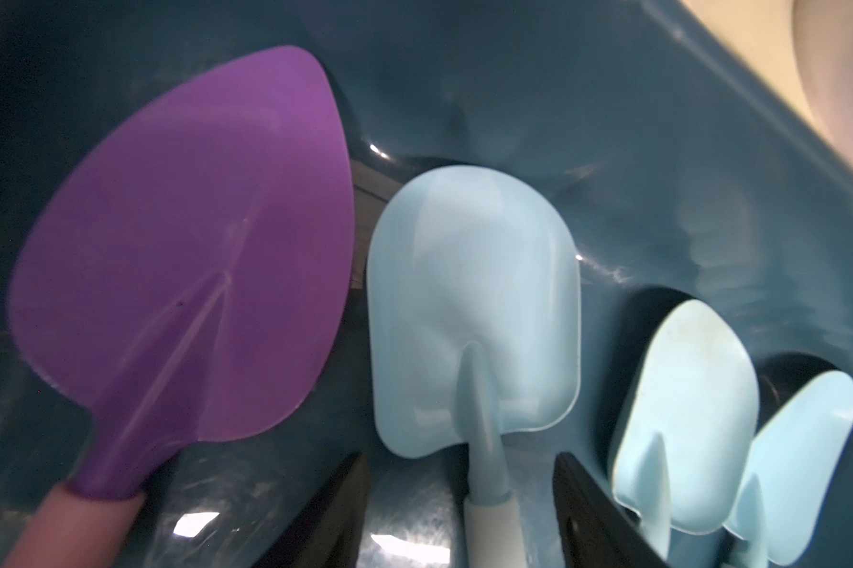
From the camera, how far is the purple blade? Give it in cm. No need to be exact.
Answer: Around 8 cm.
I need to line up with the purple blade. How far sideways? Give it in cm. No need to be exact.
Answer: It's 7 cm left.
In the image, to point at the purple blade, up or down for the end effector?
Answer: It's up.
